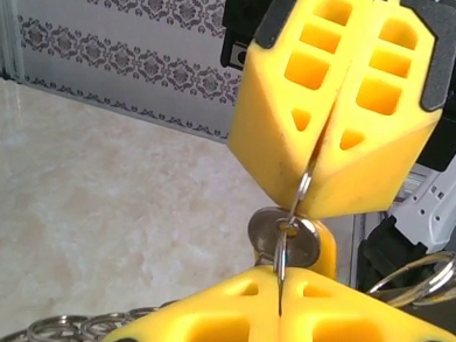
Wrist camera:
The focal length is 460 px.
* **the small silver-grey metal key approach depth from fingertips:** 1.5 centimetres
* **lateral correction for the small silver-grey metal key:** 0.5 centimetres to the right
